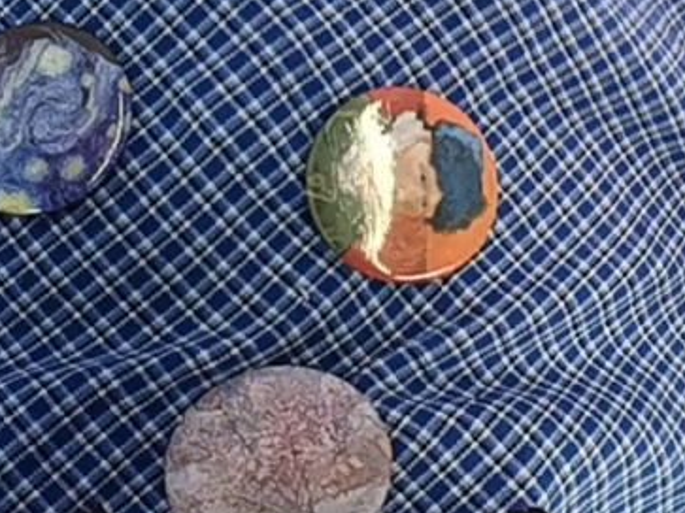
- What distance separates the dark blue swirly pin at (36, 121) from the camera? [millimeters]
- Approx. 121 mm.
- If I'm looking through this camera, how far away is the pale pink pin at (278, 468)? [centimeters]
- Approx. 11.8 cm.
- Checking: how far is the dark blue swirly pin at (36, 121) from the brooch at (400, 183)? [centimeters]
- Approx. 7.9 cm.
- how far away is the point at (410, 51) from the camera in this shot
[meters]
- Approx. 0.139 m.
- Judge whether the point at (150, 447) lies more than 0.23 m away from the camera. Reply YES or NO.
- NO.
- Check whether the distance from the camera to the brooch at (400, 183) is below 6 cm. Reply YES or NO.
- NO.
